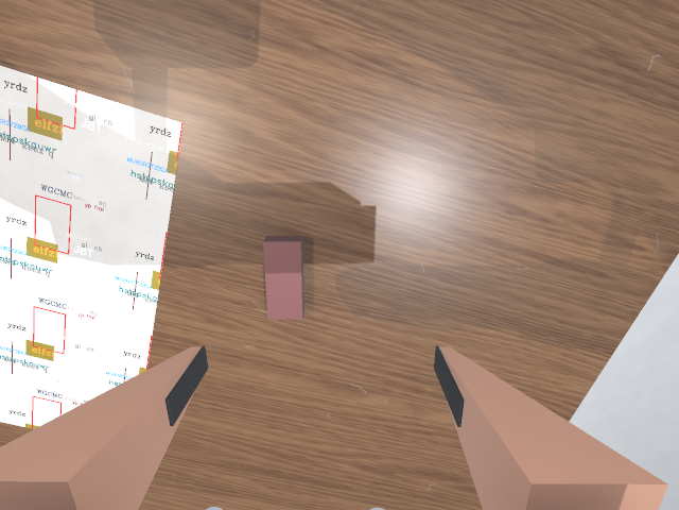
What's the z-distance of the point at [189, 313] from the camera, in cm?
27.0cm
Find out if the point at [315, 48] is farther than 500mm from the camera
no
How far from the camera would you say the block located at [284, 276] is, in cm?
24.4cm
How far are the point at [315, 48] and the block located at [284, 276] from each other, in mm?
149mm
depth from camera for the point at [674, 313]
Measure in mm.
1008mm
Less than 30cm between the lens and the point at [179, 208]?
yes
